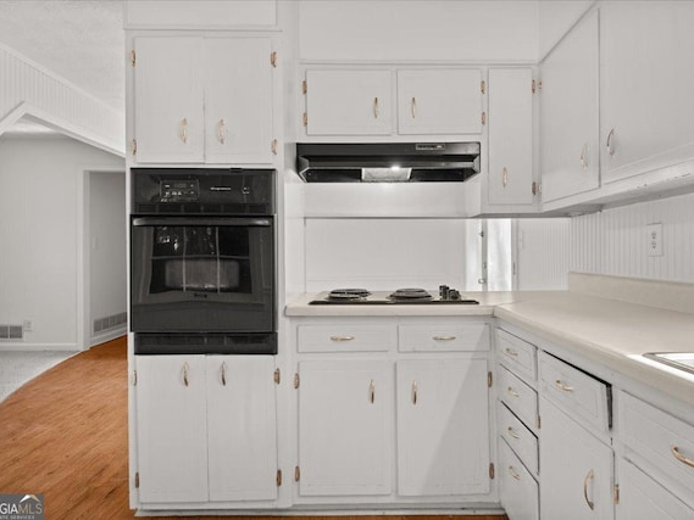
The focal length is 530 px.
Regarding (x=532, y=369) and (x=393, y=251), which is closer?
(x=532, y=369)

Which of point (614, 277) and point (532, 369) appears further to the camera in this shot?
point (614, 277)

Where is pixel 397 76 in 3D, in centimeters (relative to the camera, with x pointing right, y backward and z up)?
(25, -262, 91)

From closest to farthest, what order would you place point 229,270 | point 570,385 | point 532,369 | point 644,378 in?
point 644,378 → point 570,385 → point 532,369 → point 229,270

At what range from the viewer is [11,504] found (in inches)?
99.5

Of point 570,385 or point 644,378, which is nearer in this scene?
point 644,378

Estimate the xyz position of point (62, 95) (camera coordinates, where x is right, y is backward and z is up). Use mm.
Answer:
(-2266, -4259, 1314)

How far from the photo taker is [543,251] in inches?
127

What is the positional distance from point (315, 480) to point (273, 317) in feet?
2.48

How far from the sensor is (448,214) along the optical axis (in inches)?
118

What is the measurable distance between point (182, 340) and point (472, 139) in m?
1.67

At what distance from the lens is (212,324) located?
229 cm

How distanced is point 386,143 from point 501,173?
23.7 inches

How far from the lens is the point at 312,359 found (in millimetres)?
2343

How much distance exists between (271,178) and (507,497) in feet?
5.51

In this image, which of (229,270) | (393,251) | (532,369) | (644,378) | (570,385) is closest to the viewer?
(644,378)

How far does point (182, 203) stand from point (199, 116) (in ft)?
1.28

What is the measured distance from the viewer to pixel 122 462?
2938 mm

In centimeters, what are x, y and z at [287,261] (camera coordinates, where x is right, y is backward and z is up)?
(-27, -240, -1)

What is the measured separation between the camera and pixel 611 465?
4.21 feet

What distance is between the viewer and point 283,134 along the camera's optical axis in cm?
231

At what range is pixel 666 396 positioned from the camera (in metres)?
1.06

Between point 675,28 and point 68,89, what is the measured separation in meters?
4.36
